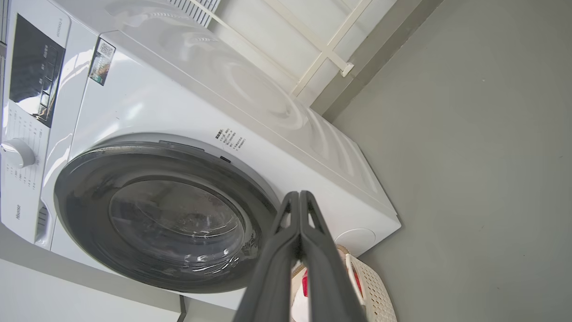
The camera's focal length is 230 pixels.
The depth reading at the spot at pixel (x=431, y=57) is 83cm.
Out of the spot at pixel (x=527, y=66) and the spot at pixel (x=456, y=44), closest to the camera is the spot at pixel (x=527, y=66).
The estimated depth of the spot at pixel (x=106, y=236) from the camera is 49cm.
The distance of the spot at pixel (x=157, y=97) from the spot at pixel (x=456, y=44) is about 89cm.
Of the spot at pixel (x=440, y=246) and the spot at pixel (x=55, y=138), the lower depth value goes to the spot at pixel (x=55, y=138).
